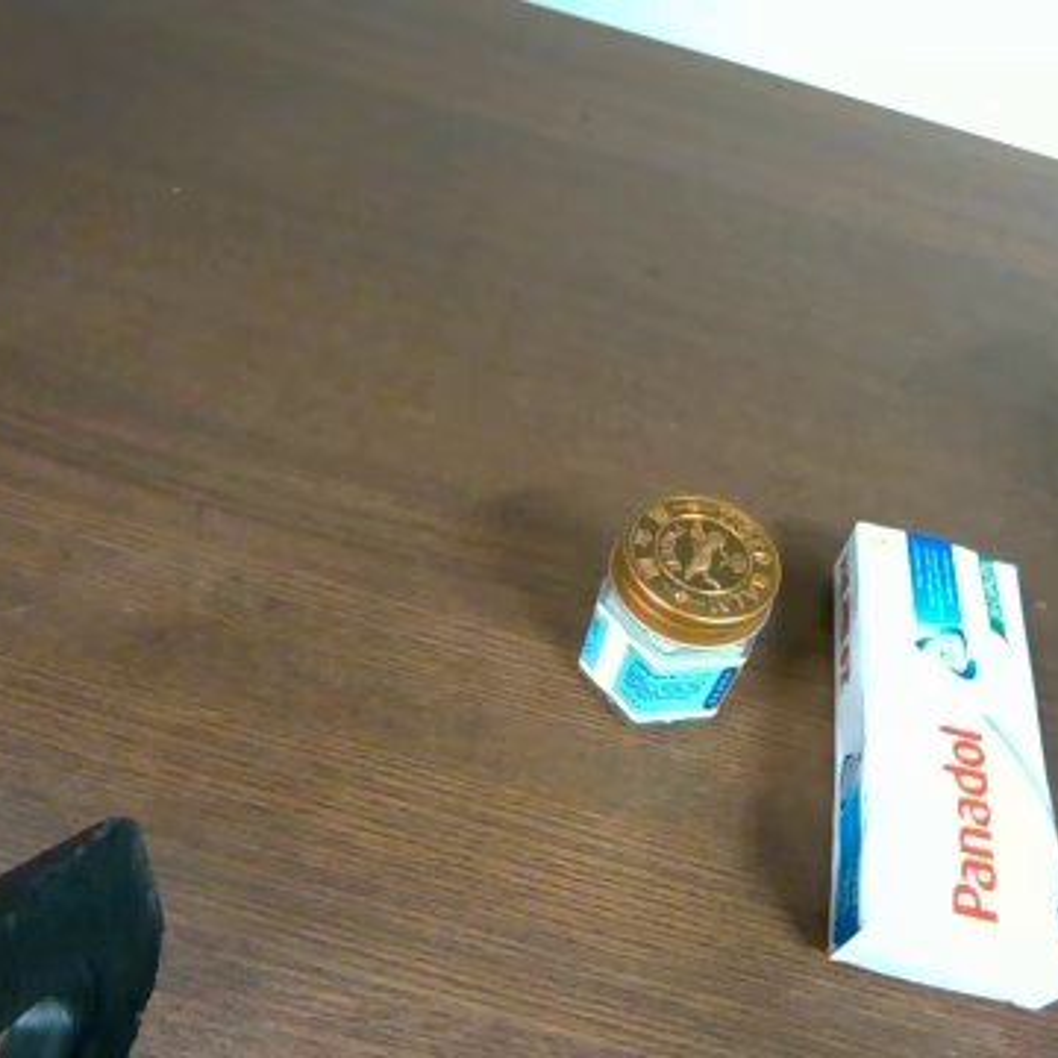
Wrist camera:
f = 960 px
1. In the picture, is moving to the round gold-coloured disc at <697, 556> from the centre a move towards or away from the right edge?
towards
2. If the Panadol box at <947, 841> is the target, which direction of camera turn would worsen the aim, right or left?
left
